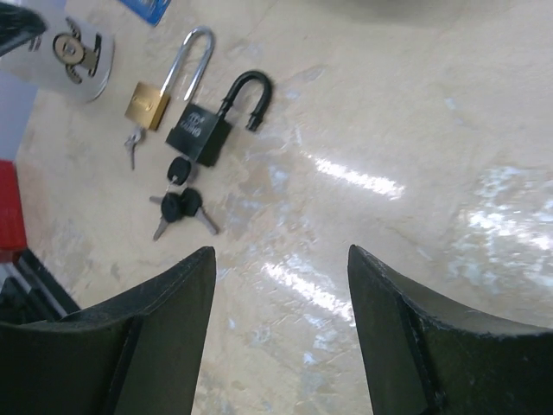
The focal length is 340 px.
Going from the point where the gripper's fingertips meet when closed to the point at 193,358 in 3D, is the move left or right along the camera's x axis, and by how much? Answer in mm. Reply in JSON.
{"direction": "left", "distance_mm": 29}

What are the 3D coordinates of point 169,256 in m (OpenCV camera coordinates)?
(-0.116, 0.044, 0.345)

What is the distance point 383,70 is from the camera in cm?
24.9

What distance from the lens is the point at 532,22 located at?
0.202 m

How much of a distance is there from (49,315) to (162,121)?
31.2 centimetres

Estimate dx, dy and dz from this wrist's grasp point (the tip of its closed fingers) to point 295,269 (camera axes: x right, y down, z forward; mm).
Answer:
(11, 26, 115)

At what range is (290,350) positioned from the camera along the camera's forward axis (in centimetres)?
25.6

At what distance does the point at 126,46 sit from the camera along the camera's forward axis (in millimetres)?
455

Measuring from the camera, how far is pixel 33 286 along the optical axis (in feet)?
1.638

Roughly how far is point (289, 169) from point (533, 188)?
0.166 m

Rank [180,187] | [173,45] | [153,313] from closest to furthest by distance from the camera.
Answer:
[153,313], [180,187], [173,45]

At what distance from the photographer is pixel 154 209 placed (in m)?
0.370

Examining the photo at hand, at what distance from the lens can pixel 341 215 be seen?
0.250m

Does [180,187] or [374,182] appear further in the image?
[180,187]

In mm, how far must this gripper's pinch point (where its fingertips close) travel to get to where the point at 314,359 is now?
132

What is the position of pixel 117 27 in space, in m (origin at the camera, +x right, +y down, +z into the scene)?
(-0.237, -0.264, 0.478)

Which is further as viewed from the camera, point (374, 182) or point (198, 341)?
point (374, 182)

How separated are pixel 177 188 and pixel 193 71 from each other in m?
0.130

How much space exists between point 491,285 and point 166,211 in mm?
278

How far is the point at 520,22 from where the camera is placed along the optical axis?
205mm

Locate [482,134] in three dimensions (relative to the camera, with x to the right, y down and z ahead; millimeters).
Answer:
(123, -48, 208)

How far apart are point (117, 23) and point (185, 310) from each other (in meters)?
0.521

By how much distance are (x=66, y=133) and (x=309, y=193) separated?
0.444 meters

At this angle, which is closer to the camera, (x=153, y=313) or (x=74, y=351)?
(x=74, y=351)

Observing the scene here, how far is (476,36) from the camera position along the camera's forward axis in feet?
0.714

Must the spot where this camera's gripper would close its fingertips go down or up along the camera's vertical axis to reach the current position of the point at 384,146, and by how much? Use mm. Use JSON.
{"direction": "up", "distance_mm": 65}

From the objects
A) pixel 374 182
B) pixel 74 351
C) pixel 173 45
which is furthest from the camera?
pixel 173 45
